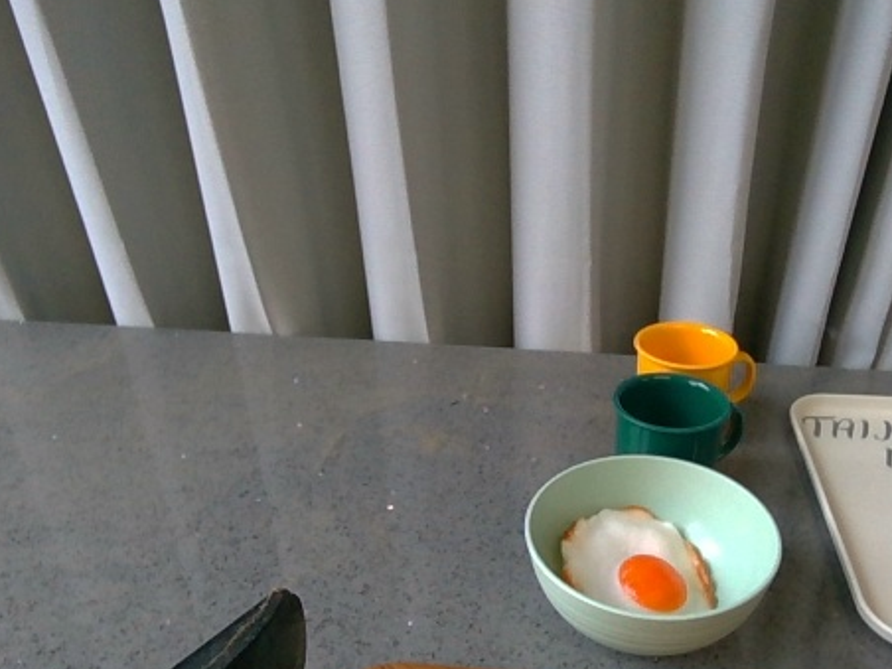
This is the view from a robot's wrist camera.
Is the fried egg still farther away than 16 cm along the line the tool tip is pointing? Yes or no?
Yes.

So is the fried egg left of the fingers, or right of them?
right

